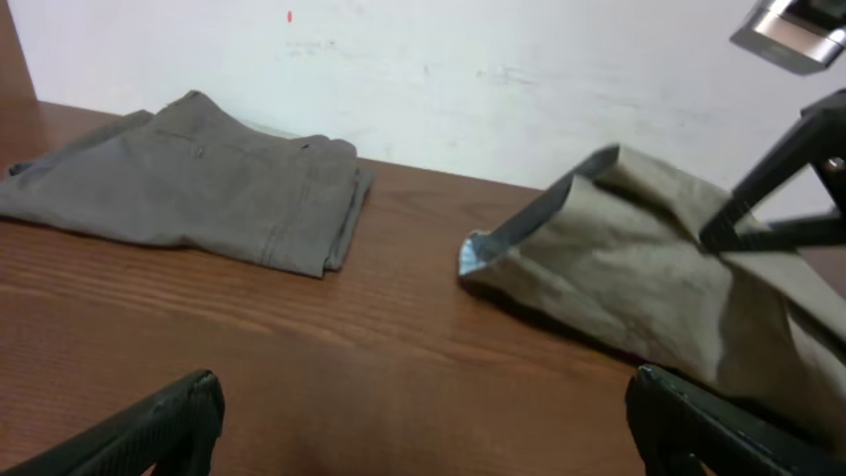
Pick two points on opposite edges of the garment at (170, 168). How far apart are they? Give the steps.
True size ~ 30.9 cm
Endpoints: (60, 148), (360, 203)
Size in pixels = sqrt((360 - 60)**2 + (203 - 148)**2) = 305 px
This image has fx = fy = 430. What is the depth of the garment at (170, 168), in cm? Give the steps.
Depth = focal length * true size / size in pixels = 430 * 30.9 / 305 = 43.6 cm
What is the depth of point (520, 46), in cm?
52.0
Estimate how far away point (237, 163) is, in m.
0.46
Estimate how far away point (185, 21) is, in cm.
53.1
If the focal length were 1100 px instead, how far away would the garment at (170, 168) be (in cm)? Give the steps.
Depth = focal length * true size / size in pixels = 1100 * 30.9 / 305 = 111.4 cm
